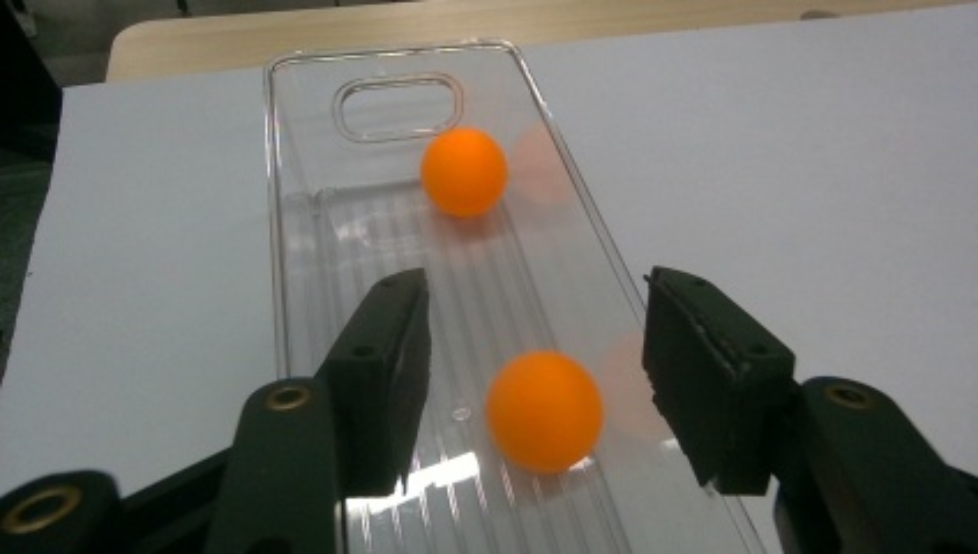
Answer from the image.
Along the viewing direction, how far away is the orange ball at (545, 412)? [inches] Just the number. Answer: 6.4
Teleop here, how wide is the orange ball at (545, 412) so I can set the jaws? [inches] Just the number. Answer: 1.5
